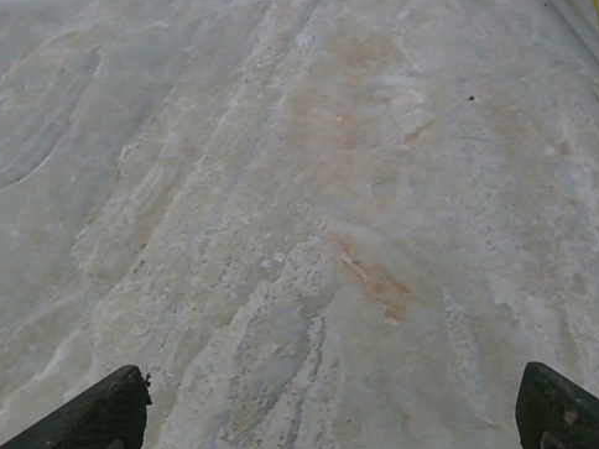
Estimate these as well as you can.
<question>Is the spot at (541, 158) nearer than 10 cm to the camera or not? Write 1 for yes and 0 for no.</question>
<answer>0</answer>
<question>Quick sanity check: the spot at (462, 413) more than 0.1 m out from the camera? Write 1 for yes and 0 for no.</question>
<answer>1</answer>
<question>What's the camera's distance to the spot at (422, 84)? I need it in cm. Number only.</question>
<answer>32.2</answer>
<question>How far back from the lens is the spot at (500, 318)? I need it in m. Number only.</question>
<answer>0.223</answer>
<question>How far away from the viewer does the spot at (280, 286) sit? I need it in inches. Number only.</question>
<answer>9.5</answer>
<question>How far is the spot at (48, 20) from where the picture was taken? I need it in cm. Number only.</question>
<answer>39.5</answer>
